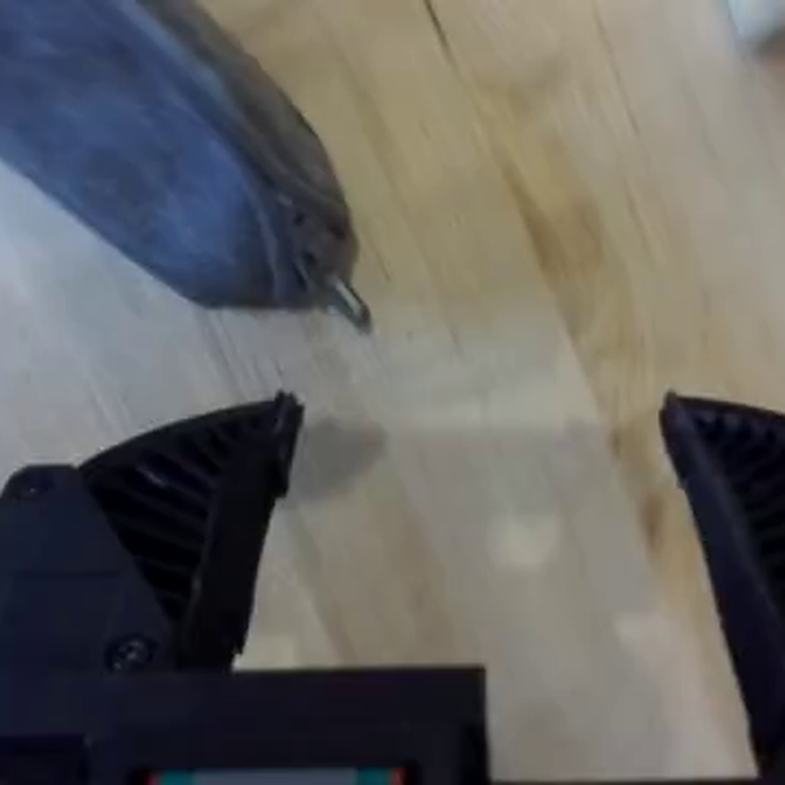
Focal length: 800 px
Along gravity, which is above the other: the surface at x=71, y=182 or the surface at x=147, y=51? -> The surface at x=147, y=51
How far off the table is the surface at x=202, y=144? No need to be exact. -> Roughly 0.08 m
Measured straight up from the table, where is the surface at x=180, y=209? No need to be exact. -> Roughly 0.06 m
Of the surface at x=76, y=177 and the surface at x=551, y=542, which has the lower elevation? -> The surface at x=551, y=542
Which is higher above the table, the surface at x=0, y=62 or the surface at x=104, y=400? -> The surface at x=0, y=62
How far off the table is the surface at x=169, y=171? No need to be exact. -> Roughly 0.07 m
